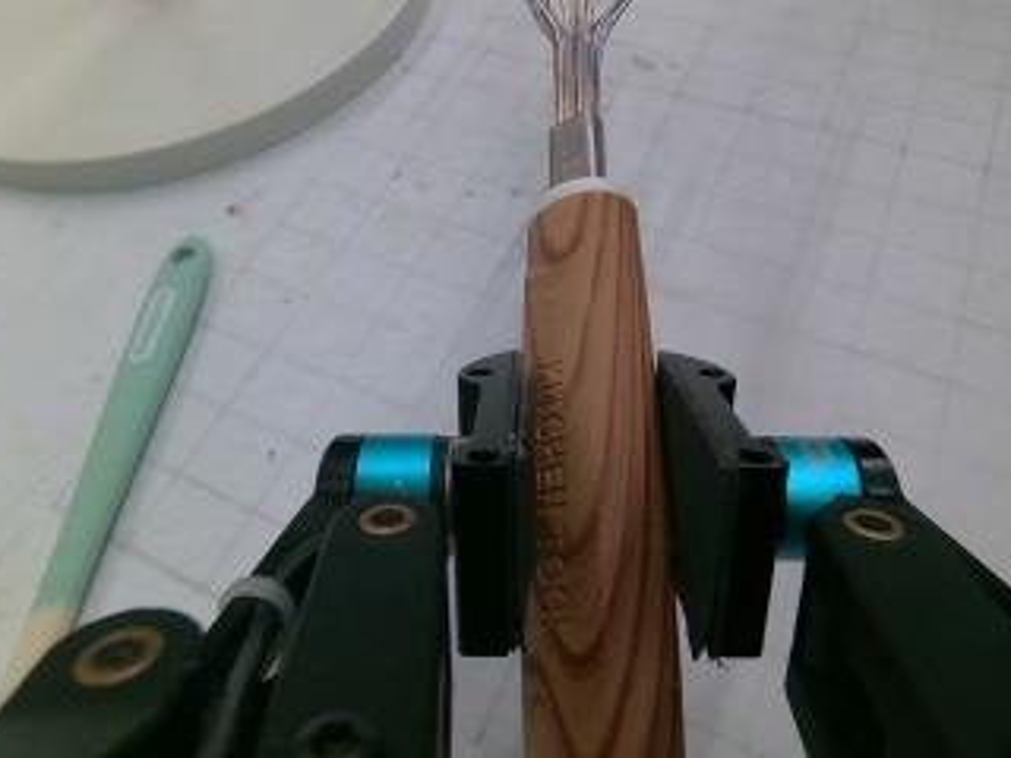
Grasp planning: width of the mint-green handle at (169, 314) (meters)?
0.013
The length of the mint-green handle at (169, 314) is what (meters)?
0.103
The wooden handle at (601, 633) is how far from the camera (meters)?
0.074
